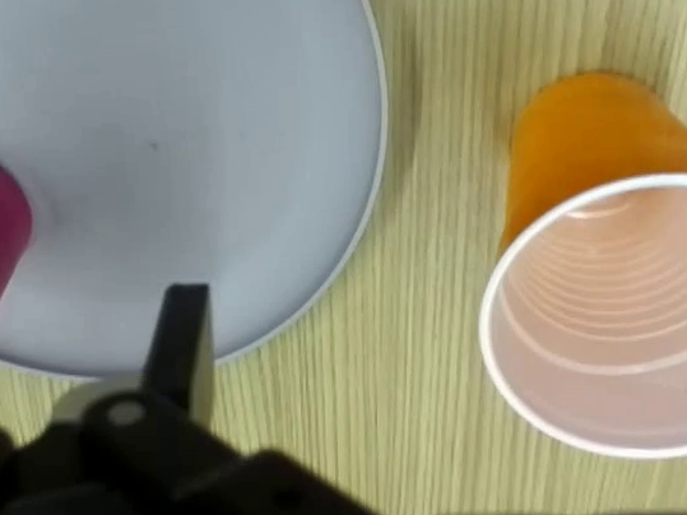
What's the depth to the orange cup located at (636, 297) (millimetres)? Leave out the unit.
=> 319
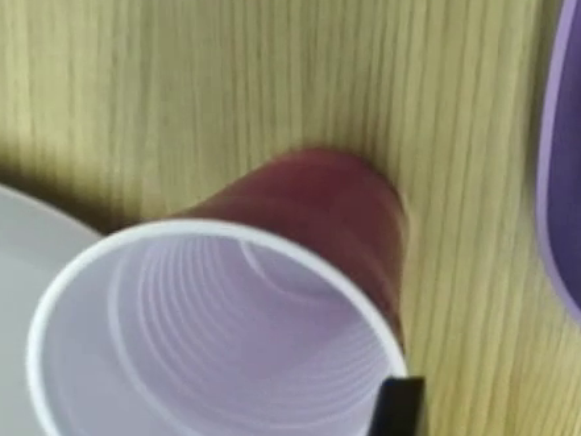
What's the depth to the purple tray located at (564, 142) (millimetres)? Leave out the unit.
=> 296
